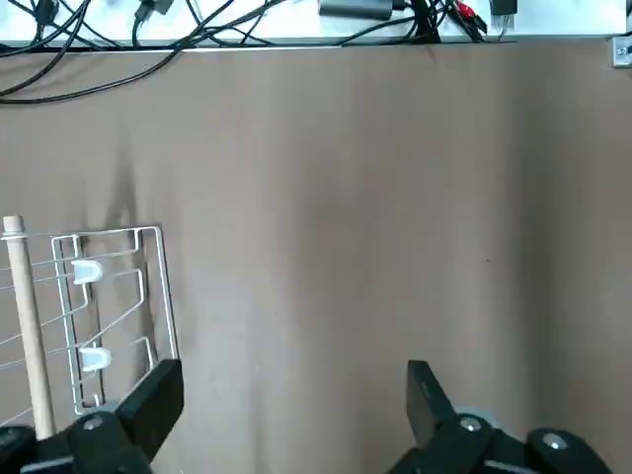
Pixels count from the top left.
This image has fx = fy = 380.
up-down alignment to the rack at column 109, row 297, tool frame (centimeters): 6.4 down
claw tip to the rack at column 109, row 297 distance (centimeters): 43.0
